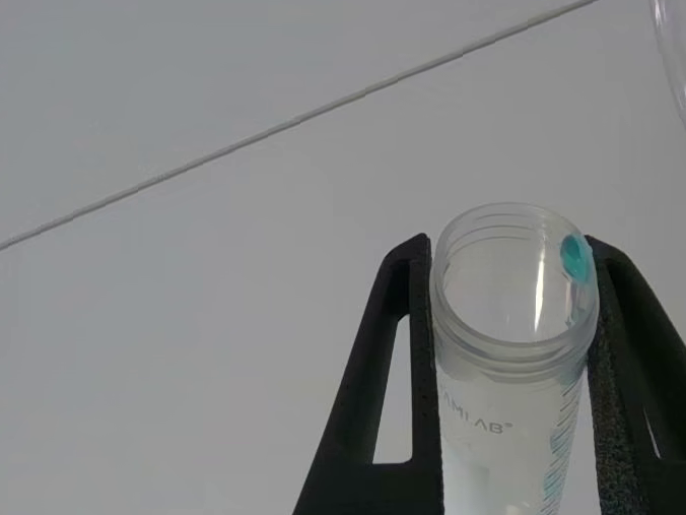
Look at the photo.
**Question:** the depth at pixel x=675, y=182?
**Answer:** 352 millimetres.

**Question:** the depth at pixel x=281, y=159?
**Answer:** 438 millimetres.

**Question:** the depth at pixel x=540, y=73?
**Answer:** 392 millimetres.

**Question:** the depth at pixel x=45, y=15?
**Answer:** 520 millimetres.

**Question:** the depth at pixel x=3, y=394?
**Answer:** 477 millimetres.

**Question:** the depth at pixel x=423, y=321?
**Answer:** 110 millimetres.

